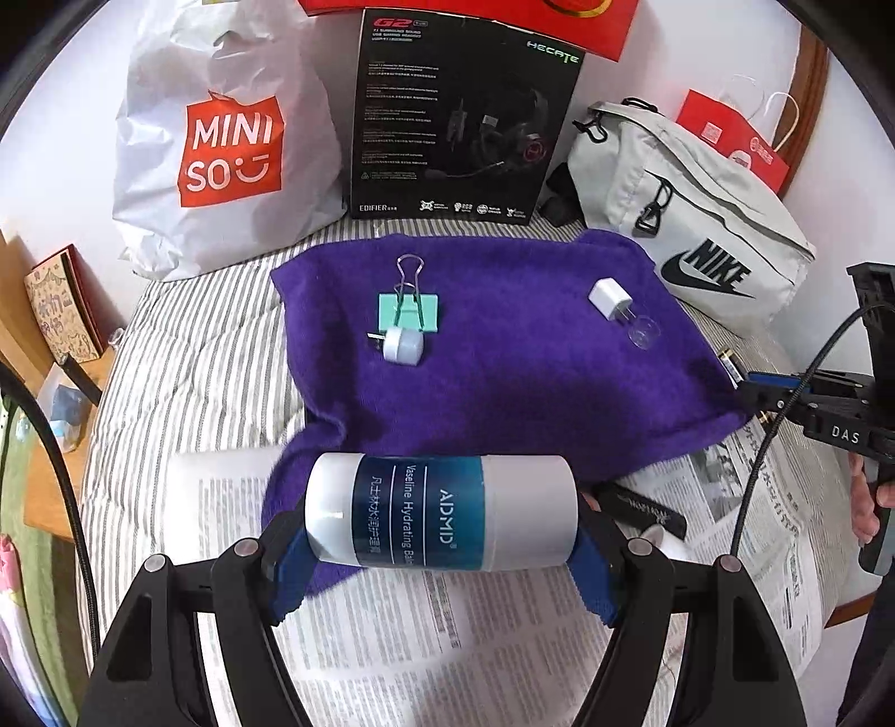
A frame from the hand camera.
<question>which way does the mint binder clip at (407, 311) need to move to get to the white charger at (610, 300)? left or right?</question>
<answer>right</answer>
<question>To head to the white tube at (442, 512), should the mint binder clip at (407, 311) move down or up in the image?</question>
<answer>down</answer>
<question>Would you say the white tube at (442, 512) is closer to the viewer than the white charger at (610, 300), or farther from the viewer?</question>
<answer>closer</answer>
